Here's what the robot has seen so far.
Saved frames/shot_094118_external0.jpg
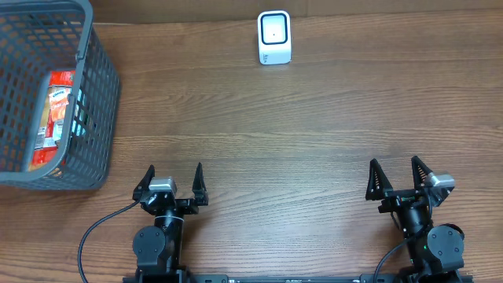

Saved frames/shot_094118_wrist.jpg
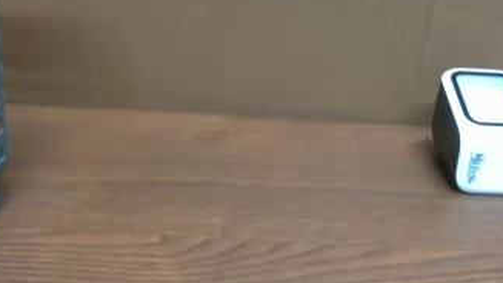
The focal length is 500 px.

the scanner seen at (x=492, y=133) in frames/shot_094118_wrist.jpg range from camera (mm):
449
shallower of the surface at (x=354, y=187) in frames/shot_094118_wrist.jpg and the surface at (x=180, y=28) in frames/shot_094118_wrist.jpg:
surface at (x=354, y=187) in frames/shot_094118_wrist.jpg
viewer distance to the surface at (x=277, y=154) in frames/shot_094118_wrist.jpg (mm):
523
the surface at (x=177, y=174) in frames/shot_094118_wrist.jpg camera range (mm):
480
